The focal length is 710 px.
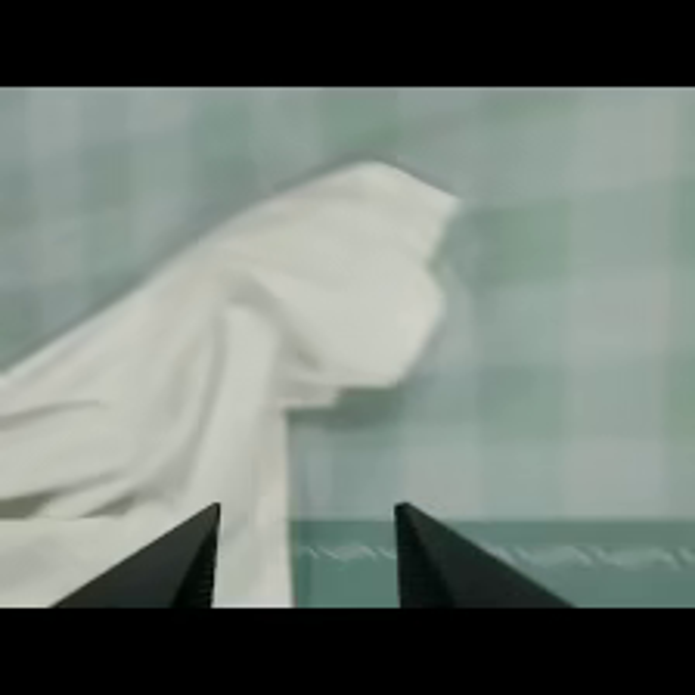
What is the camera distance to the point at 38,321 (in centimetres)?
46.7

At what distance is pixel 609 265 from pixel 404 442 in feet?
0.423

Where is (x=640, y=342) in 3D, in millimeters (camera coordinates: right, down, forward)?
(149, -19, 314)

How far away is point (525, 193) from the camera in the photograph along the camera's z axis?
12.77 inches

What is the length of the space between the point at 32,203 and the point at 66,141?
4.7cm

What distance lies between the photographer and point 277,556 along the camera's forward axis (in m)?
0.410

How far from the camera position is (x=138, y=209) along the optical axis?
1.379 feet

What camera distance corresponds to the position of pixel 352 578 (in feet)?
1.299

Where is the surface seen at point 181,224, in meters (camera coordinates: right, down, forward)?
(-0.069, -0.093, 0.409)

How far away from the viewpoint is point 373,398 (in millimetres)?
374

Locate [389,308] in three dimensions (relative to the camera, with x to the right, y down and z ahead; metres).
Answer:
(0.044, -0.039, 0.360)

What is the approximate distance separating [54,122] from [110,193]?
0.061 meters

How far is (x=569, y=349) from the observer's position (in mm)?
327

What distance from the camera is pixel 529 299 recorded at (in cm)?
33.1

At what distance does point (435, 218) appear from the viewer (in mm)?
344

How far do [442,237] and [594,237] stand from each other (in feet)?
0.225

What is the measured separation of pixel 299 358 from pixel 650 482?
0.595ft

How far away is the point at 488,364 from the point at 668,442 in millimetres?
85
